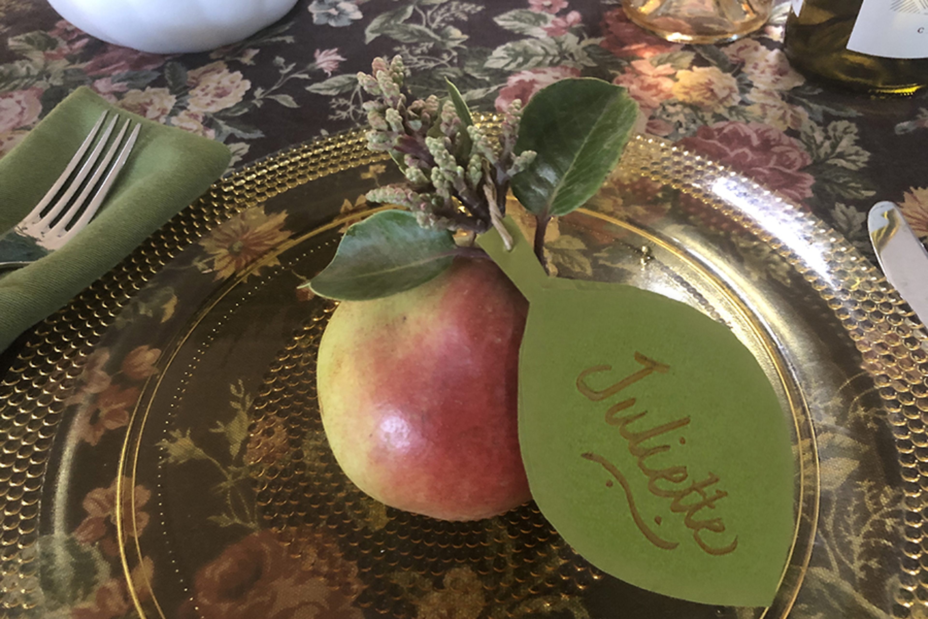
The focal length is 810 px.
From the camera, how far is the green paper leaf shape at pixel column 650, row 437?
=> around 20.3 centimeters
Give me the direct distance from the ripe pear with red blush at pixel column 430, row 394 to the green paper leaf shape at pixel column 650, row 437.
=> around 5.7 centimeters
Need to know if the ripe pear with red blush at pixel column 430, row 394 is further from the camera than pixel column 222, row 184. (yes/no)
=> no
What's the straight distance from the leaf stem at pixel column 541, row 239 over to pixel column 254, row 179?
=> around 15.0 centimeters
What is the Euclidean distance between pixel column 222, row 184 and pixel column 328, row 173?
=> around 4.2 centimeters
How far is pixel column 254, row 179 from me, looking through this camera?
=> around 32.3 centimeters
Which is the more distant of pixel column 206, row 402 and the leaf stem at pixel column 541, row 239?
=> pixel column 206, row 402
